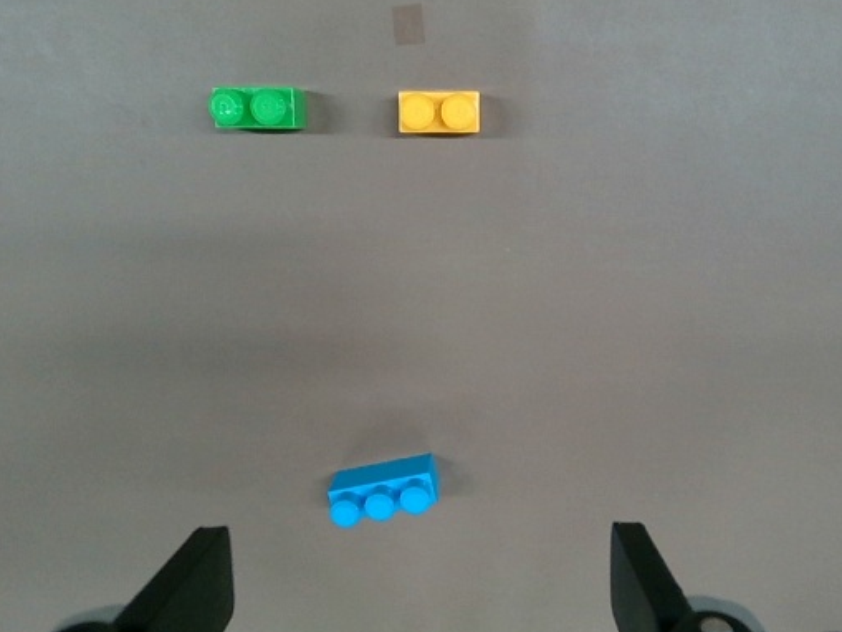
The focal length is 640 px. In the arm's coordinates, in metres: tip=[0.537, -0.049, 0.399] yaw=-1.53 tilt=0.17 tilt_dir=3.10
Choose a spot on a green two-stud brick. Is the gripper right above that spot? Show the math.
Green two-stud brick: at (257, 108)
Spot straight below the gripper: (459, 245)
Offset right in the image ≈ -0.147 m
Offset up in the image ≈ 0.116 m
Image right, in the arm's axes = (cos(yaw), sin(yaw)) = (cos(-1.53), sin(-1.53)) = (0.041, -0.999)
Image up, in the arm's axes = (-sin(yaw), cos(yaw)) = (0.999, 0.041)
Move = offset right · image right + offset up · image up = -0.147 · (0.041, -0.999) + 0.116 · (0.999, 0.041) = (0.110, 0.152) m
New position = tip + move = (0.537, -0.049) + (0.110, 0.152) = (0.647, 0.103) m
Distance to move = √(0.110² + 0.152²) = 0.188 m
Lined up (within 0.02 m)? 0.188 ≥ 0.02, so no
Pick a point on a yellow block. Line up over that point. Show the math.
Yellow block: at (437, 113)
Spot straight below the gripper: (459, 245)
Offset right in the image ≈ -0.014 m
Offset up in the image ≈ 0.111 m
Image right, in the arm's axes = (cos(yaw), sin(yaw)) = (cos(-1.53), sin(-1.53)) = (0.041, -0.999)
Image up, in the arm's axes = (-sin(yaw), cos(yaw)) = (0.999, 0.041)
Move = offset right · image right + offset up · image up = -0.014 · (0.041, -0.999) + 0.111 · (0.999, 0.041) = (0.110, 0.019) m
New position = tip + move = (0.537, -0.049) + (0.110, 0.019) = (0.647, -0.030) m
Distance to move = √(0.110² + 0.019²) = 0.112 m
Already lined up (within 0.02 m)? 0.112 ≥ 0.02, so no
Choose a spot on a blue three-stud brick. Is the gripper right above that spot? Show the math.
Blue three-stud brick: at (382, 493)
Spot straight below the gripper: (459, 245)
Offset right in the image ≈ -0.071 m
Offset up in the image ≈ -0.211 m
Image right, in the arm's axes = (cos(yaw), sin(yaw)) = (cos(-1.53), sin(-1.53)) = (0.041, -0.999)
Image up, in the arm's axes = (-sin(yaw), cos(yaw)) = (0.999, 0.041)
Move = offset right · image right + offset up · image up = -0.071 · (0.041, -0.999) + (-0.211) · (0.999, 0.041) = (-0.214, 0.062) m
New position = tip + move = (0.537, -0.049) + (-0.214, 0.062) = (0.323, 0.013) m
Distance to move = √((-0.214)² + 0.062²) = 0.223 m
Lined up (within 0.02 m)? 0.223 ≥ 0.02, so no
